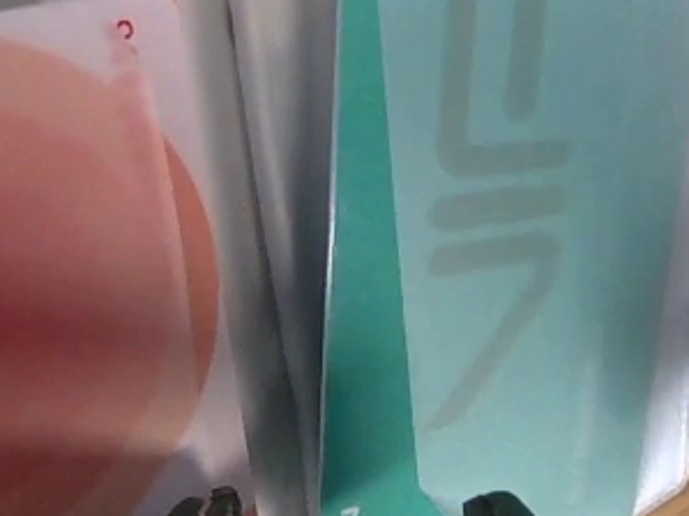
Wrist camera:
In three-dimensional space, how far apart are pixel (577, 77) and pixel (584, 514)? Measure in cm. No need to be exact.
7 centimeters.

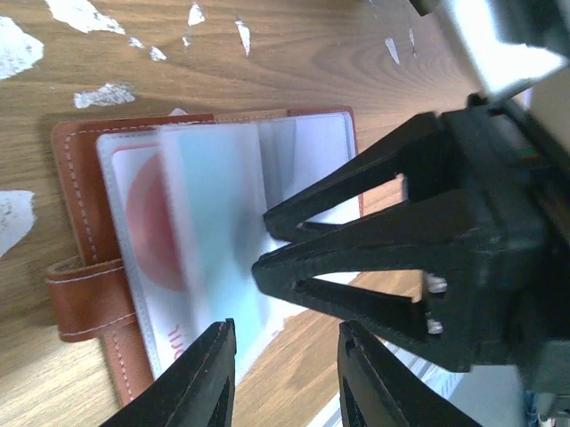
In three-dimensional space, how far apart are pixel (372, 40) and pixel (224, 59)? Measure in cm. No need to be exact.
12 centimeters.

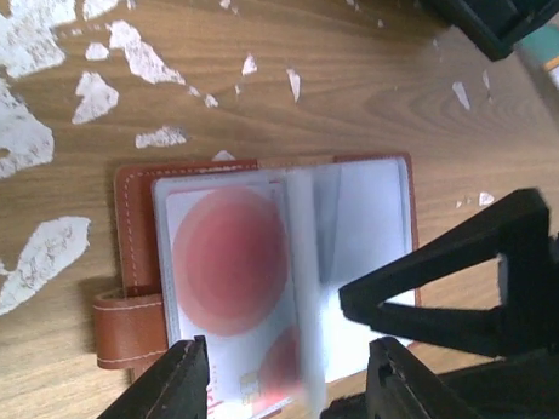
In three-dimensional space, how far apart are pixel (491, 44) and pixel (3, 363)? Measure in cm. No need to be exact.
27 centimeters.

